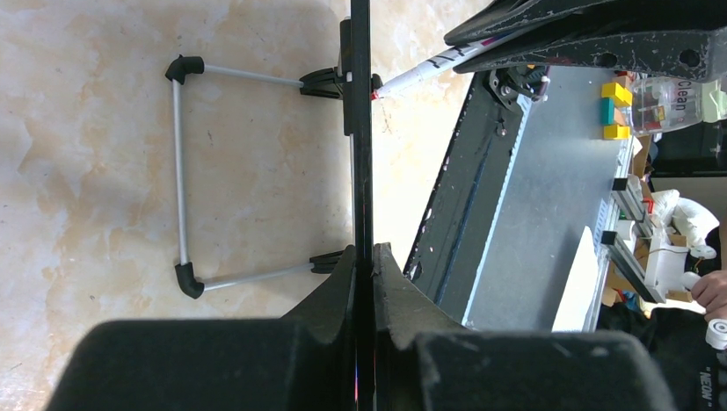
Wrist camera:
The point at column 88, row 307 — depth? Reply in plain English.
Answer:
The distance from the camera to the point at column 88, row 307 is 22.2 cm.
how far away is the point at column 384, row 65 from the camera in this shot
Reply in plain English.
Answer:
The picture puts the point at column 384, row 65 at a depth of 36.7 cm.
Is the point at column 527, row 84 less than 20 cm from the camera?
Answer:
No
how far past the point at column 369, row 386 is the point at column 322, row 234, depth-wise
Reply in plain English.
Answer:
Depth-wise, the point at column 322, row 234 exceeds the point at column 369, row 386 by 21.5 cm.
Distance of the point at column 527, row 84 relative to the point at column 88, row 307? Reply in plain English.
Answer:
Straight-line distance, the point at column 88, row 307 to the point at column 527, row 84: 54.3 cm.
I'd like to know the distance between the point at column 686, row 105 and the point at column 384, row 65. Reply in plain English.
Answer:
Straight-line distance, the point at column 686, row 105 to the point at column 384, row 65: 73.7 cm.
Which is nearer to us in this shot, the point at column 686, row 105 or the point at column 134, row 133? Reply in plain English.
Answer:
Between the point at column 686, row 105 and the point at column 134, row 133, the one closer to the camera is the point at column 134, row 133.
